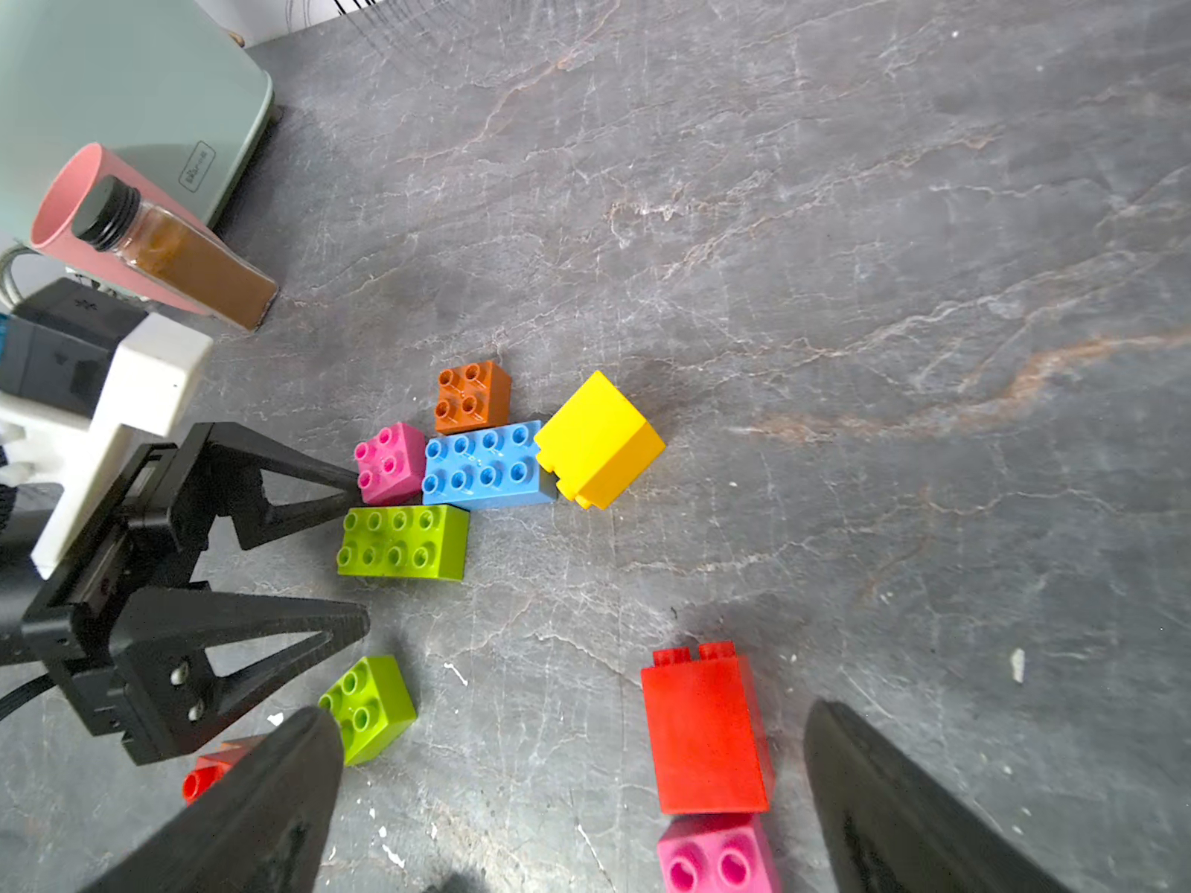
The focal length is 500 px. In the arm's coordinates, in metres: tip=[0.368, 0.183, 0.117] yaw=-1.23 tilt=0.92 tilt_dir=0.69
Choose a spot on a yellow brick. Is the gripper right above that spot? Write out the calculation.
Yellow brick: at (598, 441)
Where the gripper would land: (671, 702)
Gap right in the image ≈ -0.023 m
Gap up in the image ≈ 0.086 m
Image right, in the arm's axes = (cos(yaw), sin(yaw)) = (cos(-1.23), sin(-1.23)) = (0.334, -0.942)
Image up, in the arm's axes = (-sin(yaw), cos(yaw)) = (0.942, 0.334)
Move = gap right × image right + gap up × image up = -0.023 × (0.334, -0.942) + 0.086 × (0.942, 0.334) = (0.073, 0.050) m
New position = tip + move = (0.368, 0.183) + (0.073, 0.050) = (0.441, 0.233) m
Distance to move = √(0.073² + 0.050²) = 0.088 m
Lined up (within 0.02 m)? 0.088 ≥ 0.02, so no
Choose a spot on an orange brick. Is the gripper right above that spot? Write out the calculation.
Orange brick: at (474, 388)
Where the gripper would land: (671, 702)
Gap right in the image ≈ -0.093 m
Gap up in the image ≈ 0.127 m
Image right, in the arm's axes = (cos(yaw), sin(yaw)) = (cos(-1.23), sin(-1.23)) = (0.334, -0.942)
Image up, in the arm's axes = (-sin(yaw), cos(yaw)) = (0.942, 0.334)
Move = gap right × image right + gap up × image up = -0.093 × (0.334, -0.942) + 0.127 × (0.942, 0.334) = (0.089, 0.130) m
New position = tip + move = (0.368, 0.183) + (0.089, 0.130) = (0.457, 0.313) m
Distance to move = √(0.089² + 0.130²) = 0.158 m
Lined up (within 0.02 m)? 0.158 ≥ 0.02, so no
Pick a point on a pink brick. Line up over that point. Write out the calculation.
Pink brick: at (389, 457)
Where the gripper would land: (671, 702)
Gap right in the image ≈ -0.140 m
Gap up in the image ≈ 0.099 m
Image right, in the arm's axes = (cos(yaw), sin(yaw)) = (cos(-1.23), sin(-1.23)) = (0.334, -0.942)
Image up, in the arm's axes = (-sin(yaw), cos(yaw)) = (0.942, 0.334)
Move = gap right × image right + gap up × image up = -0.140 × (0.334, -0.942) + 0.099 × (0.942, 0.334) = (0.046, 0.165) m
New position = tip + move = (0.368, 0.183) + (0.046, 0.165) = (0.414, 0.348) m
Distance to move = √(0.046² + 0.165²) = 0.171 m
Lined up before moving (within 0.02 m)? 0.171 ≥ 0.02, so no
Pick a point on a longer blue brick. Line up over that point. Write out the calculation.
Longer blue brick: at (484, 472)
Where the gripper would land: (671, 702)
Gap right in the image ≈ -0.083 m
Gap up in the image ≈ 0.086 m
Image right, in the arm's axes = (cos(yaw), sin(yaw)) = (cos(-1.23), sin(-1.23)) = (0.334, -0.942)
Image up, in the arm's axes = (-sin(yaw), cos(yaw)) = (0.942, 0.334)
Move = gap right × image right + gap up × image up = -0.083 × (0.334, -0.942) + 0.086 × (0.942, 0.334) = (0.053, 0.107) m
New position = tip + move = (0.368, 0.183) + (0.053, 0.107) = (0.421, 0.290) m
Distance to move = √(0.053² + 0.107²) = 0.119 m
Lined up before moving (within 0.02 m)? 0.119 ≥ 0.02, so no
